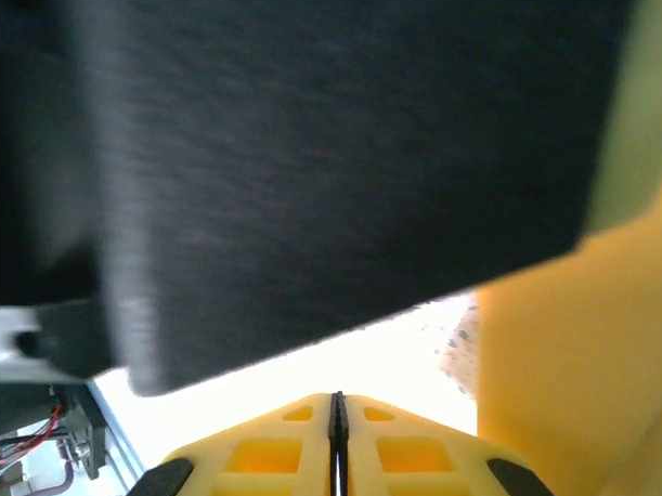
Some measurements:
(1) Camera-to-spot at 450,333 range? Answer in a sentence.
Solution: The camera sees the spot at 450,333 at a depth of 10 centimeters.
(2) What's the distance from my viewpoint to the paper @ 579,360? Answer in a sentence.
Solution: By my estimate, the paper @ 579,360 is 8 centimeters from the camera.
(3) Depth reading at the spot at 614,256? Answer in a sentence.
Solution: The distance between the camera and the spot at 614,256 comes out to 7 centimeters.
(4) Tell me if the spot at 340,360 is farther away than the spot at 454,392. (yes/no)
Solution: yes
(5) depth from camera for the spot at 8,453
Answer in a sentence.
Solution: Seen from the camera, the spot at 8,453 lies at a depth of 35 centimeters.
